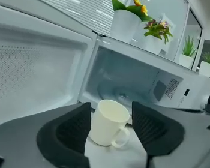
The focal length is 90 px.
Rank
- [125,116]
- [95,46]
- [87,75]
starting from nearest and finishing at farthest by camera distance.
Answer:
[125,116] < [95,46] < [87,75]

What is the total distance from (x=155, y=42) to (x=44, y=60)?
0.335 meters

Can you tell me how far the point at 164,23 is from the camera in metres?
0.246

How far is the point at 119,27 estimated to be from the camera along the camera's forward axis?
0.244 meters

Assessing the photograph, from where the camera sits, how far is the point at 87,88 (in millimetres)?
348

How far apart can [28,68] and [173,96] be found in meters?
0.365

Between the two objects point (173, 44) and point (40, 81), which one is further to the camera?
point (173, 44)

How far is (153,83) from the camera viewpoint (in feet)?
1.468

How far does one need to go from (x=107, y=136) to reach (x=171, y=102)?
220 mm

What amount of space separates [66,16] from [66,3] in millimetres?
789

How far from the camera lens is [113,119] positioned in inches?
7.72

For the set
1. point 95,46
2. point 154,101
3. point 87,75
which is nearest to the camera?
point 95,46

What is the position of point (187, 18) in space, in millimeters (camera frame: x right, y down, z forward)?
(1430, -1027, 906)

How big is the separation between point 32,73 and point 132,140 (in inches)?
11.94

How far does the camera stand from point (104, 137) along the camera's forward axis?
0.703ft

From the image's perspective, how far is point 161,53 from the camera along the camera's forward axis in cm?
104.1

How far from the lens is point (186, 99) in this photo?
0.751 ft

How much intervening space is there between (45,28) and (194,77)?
14.46 inches

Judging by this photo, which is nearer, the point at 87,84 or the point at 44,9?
the point at 44,9

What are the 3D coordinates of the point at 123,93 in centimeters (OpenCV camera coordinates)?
(8.8, 4.6, 43.0)

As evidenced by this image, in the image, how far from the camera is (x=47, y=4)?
7.2 cm

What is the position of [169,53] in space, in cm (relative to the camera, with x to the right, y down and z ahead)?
(94.9, -40.7, 108.2)

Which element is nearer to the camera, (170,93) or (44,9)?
(44,9)
